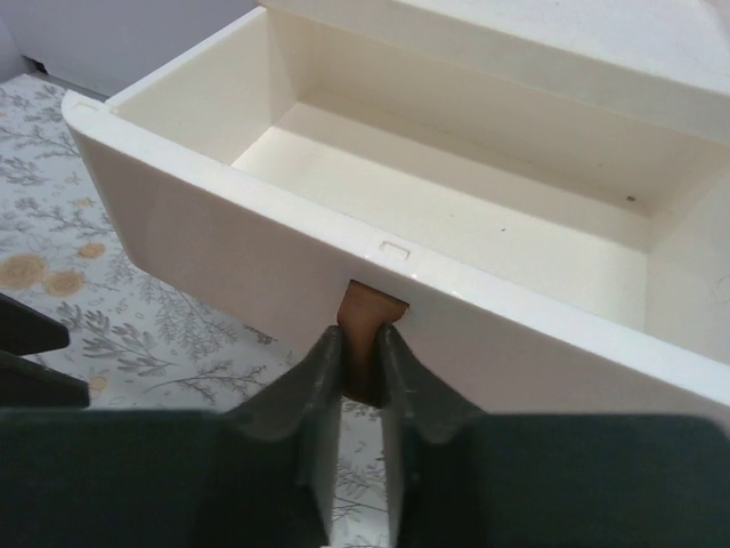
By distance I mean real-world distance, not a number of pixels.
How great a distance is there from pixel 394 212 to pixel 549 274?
8.6 cm

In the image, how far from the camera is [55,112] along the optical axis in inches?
20.37

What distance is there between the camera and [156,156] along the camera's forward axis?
14.8cm

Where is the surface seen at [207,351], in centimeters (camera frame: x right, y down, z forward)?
(-12.4, 5.6, 34.9)

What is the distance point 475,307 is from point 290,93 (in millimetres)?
203

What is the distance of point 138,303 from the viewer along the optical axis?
1.208ft

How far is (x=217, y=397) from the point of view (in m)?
0.33

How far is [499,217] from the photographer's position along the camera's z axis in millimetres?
246

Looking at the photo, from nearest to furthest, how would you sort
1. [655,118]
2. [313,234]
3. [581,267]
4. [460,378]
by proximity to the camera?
1. [313,234]
2. [460,378]
3. [655,118]
4. [581,267]

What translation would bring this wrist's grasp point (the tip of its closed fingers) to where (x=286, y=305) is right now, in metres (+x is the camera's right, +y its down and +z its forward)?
(-0.028, -0.009, 0.022)

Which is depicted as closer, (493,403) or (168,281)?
(493,403)

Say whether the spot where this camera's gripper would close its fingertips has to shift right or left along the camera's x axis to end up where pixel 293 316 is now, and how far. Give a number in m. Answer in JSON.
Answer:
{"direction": "left", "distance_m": 0.027}

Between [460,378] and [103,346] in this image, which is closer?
[460,378]

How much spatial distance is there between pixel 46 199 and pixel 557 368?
1.581 feet

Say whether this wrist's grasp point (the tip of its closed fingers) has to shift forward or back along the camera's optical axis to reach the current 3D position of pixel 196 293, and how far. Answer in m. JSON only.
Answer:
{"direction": "forward", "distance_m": 0.049}

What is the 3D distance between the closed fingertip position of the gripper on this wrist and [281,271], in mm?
36

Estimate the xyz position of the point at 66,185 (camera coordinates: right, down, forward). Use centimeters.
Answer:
(-29.9, -9.4, 44.3)

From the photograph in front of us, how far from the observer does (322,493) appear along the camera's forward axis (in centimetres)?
7.9

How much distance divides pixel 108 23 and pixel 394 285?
1.808ft

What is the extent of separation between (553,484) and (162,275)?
0.20 meters

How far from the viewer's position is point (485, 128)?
27.5cm

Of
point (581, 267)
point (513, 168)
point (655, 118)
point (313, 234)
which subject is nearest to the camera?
point (313, 234)

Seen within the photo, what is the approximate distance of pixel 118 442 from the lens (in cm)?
3.3

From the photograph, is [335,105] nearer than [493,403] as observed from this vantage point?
No

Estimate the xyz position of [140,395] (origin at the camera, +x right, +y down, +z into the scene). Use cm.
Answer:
(-16.1, 8.4, 32.0)

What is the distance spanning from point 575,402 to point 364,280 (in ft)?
0.25

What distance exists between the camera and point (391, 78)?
27.5 centimetres
